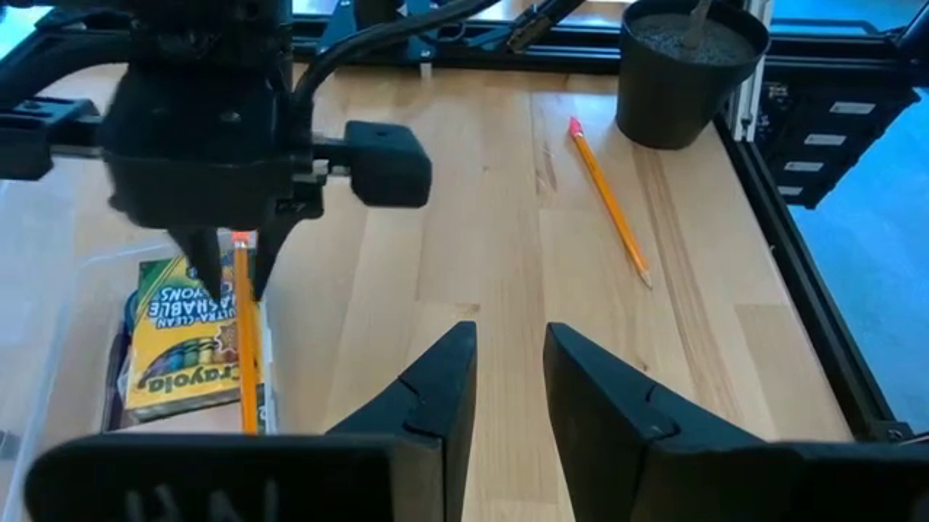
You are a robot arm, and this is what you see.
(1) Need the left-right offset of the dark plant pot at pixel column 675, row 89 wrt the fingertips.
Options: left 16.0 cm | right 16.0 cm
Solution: right 16.0 cm
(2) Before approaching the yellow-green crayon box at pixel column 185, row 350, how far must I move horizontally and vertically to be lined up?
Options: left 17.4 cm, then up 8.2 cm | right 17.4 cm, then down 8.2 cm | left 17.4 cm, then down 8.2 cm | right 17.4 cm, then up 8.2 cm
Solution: left 17.4 cm, then down 8.2 cm
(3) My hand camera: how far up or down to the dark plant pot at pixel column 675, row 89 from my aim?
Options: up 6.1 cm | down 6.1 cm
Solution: up 6.1 cm
